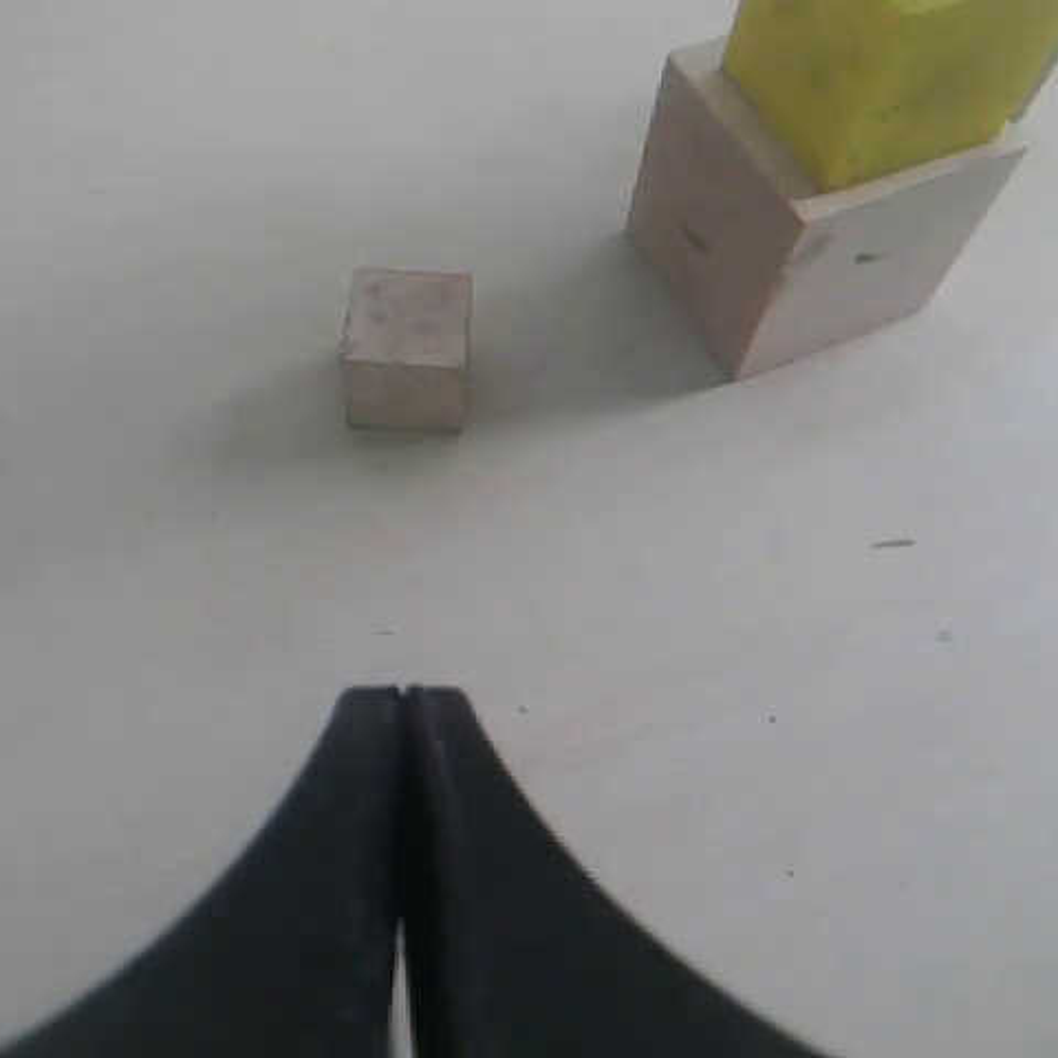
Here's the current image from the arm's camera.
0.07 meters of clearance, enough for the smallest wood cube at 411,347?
yes
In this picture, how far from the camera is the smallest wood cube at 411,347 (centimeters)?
The depth of the smallest wood cube at 411,347 is 34.3 centimeters.
